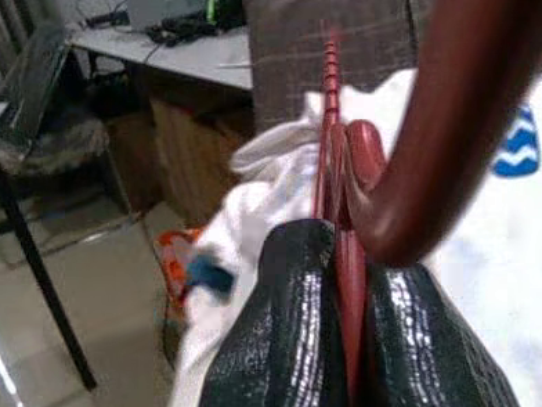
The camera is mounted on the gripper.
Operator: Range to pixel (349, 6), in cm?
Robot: 61.3 cm.
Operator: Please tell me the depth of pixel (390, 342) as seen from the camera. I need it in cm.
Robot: Estimated at 6.5 cm.
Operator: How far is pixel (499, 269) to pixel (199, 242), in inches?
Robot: Roughly 7.4 in in a straight line.
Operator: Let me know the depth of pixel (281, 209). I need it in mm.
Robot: Approximately 313 mm.
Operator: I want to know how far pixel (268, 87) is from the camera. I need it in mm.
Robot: 617 mm, roughly.
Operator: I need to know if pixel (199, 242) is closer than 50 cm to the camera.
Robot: Yes
